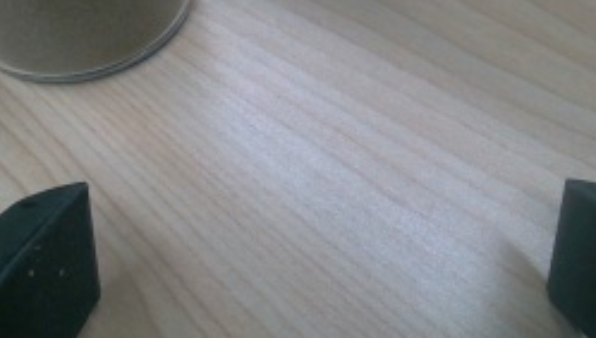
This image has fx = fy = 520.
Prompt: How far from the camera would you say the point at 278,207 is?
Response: 142 millimetres.

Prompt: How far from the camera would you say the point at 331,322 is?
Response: 127 millimetres.

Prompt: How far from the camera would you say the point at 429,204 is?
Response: 143 millimetres.

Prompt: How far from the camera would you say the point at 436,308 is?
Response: 129 millimetres.

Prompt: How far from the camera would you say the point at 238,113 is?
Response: 156 millimetres.

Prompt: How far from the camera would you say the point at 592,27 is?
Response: 176 millimetres.

